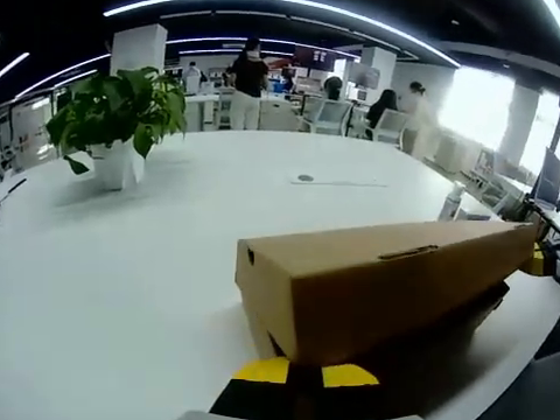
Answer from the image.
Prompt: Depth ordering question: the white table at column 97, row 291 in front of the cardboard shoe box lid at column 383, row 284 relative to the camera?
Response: no

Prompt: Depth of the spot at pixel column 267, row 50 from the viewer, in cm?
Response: Maybe 494.9 cm.

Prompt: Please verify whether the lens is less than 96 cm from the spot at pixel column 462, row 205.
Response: yes

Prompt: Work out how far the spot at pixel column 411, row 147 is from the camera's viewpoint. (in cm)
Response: Roughly 329.1 cm.

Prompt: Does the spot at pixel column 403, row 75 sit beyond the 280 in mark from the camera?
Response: no

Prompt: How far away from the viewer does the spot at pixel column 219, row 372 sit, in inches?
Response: Somewhere near 7.6 in.

